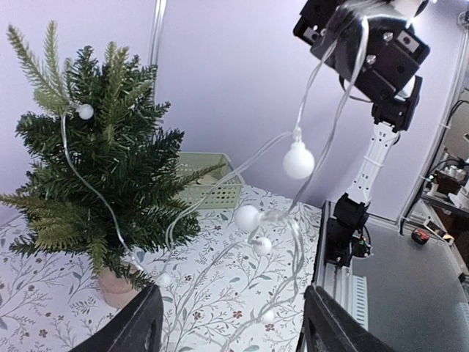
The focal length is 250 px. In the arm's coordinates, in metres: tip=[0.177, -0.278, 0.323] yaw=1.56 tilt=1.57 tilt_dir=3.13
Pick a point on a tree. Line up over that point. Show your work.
Tree: pixel (122, 152)
Where the gripper would land: below the picture
Offset right in the picture: about -0.121 m
Offset up in the picture: about 0.183 m
Picture right, in the arm's axes = (cos(yaw), sin(yaw)) = (cos(1.56), sin(1.56)) = (0.011, 1.000)
Picture up, in the arm's axes = (-sin(yaw), cos(yaw)) = (-1.000, 0.011)
Move = offset right * picture right + offset up * picture up = -0.121 * (0.011, 1.000) + 0.183 * (-1.000, 0.011) = (-0.184, -0.119) m
Goal = tip + move = (0.177, -0.278) + (-0.184, -0.119) = (-0.007, -0.397) m
Length of the move = sqrt((-0.184)^2 + (-0.119)^2) = 0.219 m
Lined up before moving (within 0.02 m)? 0.219 >= 0.02, so no
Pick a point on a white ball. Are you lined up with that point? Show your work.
White ball: pixel (298, 160)
Where the gripper would land: below the picture
Offset right in the picture: about 0.024 m
Offset up in the picture: about 0.044 m
Picture right, in the arm's axes = (cos(yaw), sin(yaw)) = (cos(1.56), sin(1.56)) = (0.011, 1.000)
Picture up, in the arm's axes = (-sin(yaw), cos(yaw)) = (-1.000, 0.011)
Move = offset right * picture right + offset up * picture up = 0.024 * (0.011, 1.000) + 0.044 * (-1.000, 0.011) = (-0.044, 0.024) m
Goal = tip + move = (0.177, -0.278) + (-0.044, 0.024) = (0.133, -0.254) m
Length of the move = sqrt((-0.044)^2 + 0.024^2) = 0.050 m
Lined up (within 0.02 m)? 0.050 >= 0.02, so no
